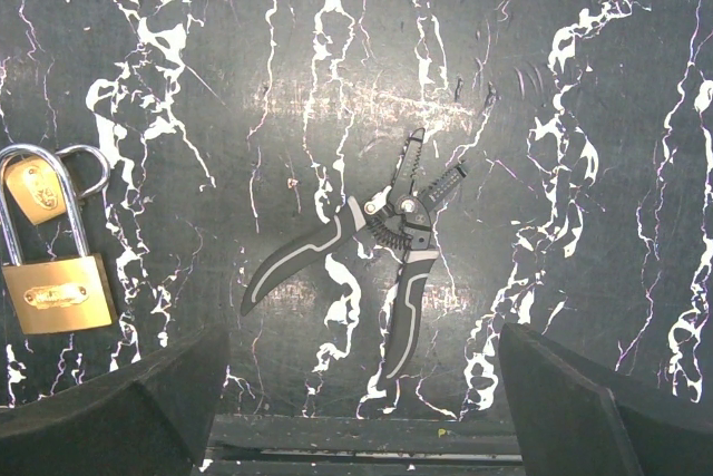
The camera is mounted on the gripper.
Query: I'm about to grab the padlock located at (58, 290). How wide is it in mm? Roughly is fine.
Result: About 49 mm across.
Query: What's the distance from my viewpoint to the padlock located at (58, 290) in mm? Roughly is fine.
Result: Depth: 292 mm.
